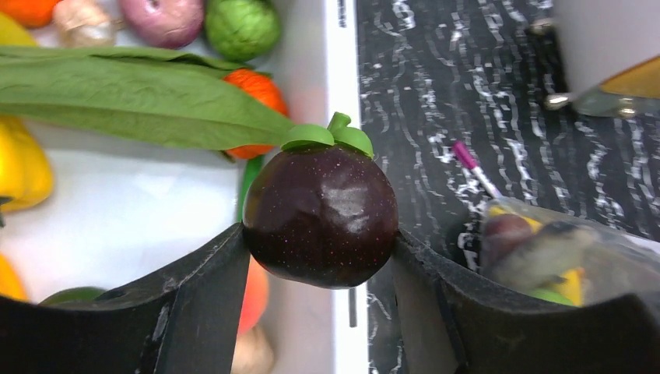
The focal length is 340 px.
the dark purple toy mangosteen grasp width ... 0.057 m
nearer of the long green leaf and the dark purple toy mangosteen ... the dark purple toy mangosteen
